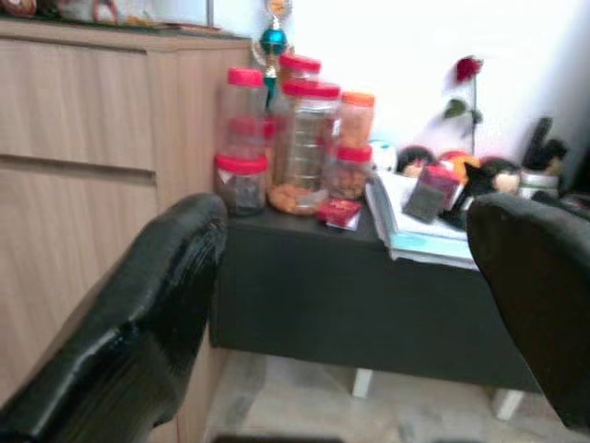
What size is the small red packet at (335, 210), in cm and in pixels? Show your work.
Physical size ≈ 6.9 cm
Edges: (319, 207), (354, 214)
Size in pixels = √((354 - 319)² + (214 - 207)²) = 36 px
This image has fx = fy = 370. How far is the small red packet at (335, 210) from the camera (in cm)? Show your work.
Depth = focal length · physical size / size in pixels = 370 · 6.9 / 36 = 70.9 cm
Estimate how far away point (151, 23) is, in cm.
75.3
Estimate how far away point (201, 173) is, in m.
0.637
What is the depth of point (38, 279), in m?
0.591
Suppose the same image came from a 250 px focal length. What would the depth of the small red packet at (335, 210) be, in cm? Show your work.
Depth = focal length · physical size / size in pixels = 250 · 6.9 / 36 = 47.9 cm
